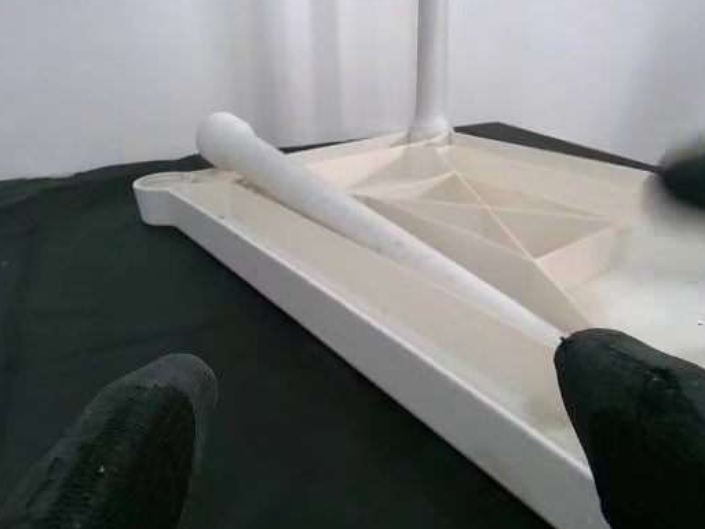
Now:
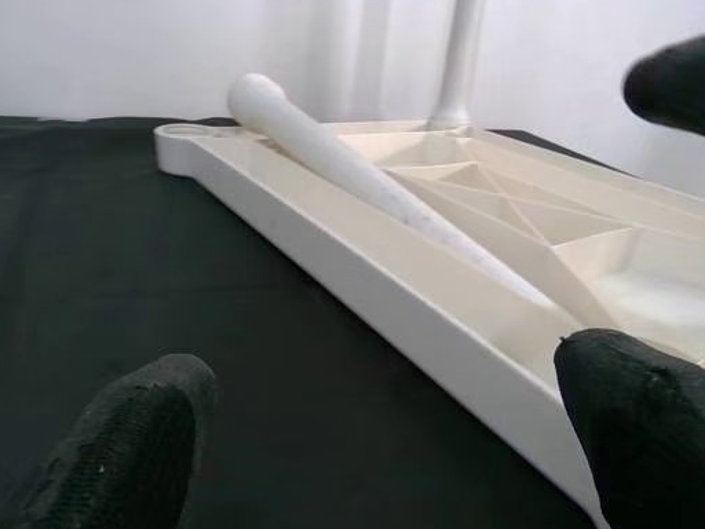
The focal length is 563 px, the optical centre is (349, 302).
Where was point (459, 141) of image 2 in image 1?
[438, 151]
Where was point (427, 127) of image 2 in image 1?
[406, 140]
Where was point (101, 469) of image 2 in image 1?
on the gripper
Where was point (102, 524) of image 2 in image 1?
on the gripper
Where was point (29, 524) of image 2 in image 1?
on the gripper
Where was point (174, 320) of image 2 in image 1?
hidden
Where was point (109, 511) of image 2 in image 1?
on the gripper
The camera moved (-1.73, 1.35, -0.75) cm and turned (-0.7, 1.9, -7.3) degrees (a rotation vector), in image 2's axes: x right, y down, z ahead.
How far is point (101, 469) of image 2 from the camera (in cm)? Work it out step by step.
In image 1: it moves with the camera, so can't triangulate
Depth by eye ≈ 6.5 cm
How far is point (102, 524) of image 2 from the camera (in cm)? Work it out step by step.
In image 1: it moves with the camera, so can't triangulate
Depth by eye ≈ 6.1 cm
